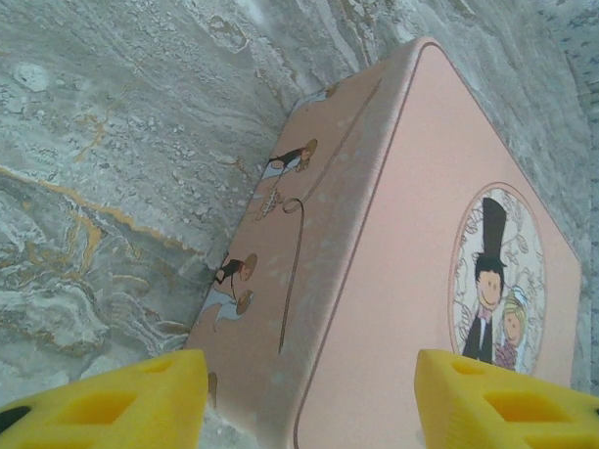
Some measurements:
- Report the depth value at the point at 382,22.
A: 145 mm
B: 1158 mm
C: 290 mm
D: 579 mm
- C
- How far apart are the point at 7,438 and the point at 3,93 in real space, point to point?
A: 69 mm
B: 128 mm
- B
- Between the point at 106,231 and the point at 7,438, which is nearer the lens?
A: the point at 7,438
B: the point at 106,231
- A
- Let me know the depth of the point at 261,286.
A: 216 mm
B: 151 mm
- B
- Figure out the depth difference between the point at 534,363 and the closer point at 3,93
A: 44 mm
B: 179 mm
C: 22 mm
D: 89 mm
- D
- How far is the point at 534,363 to the point at 44,131?
A: 181 mm
B: 276 mm
- B
- I want to know how far the point at 44,131 is from the camera.
A: 144 mm
B: 287 mm
- A
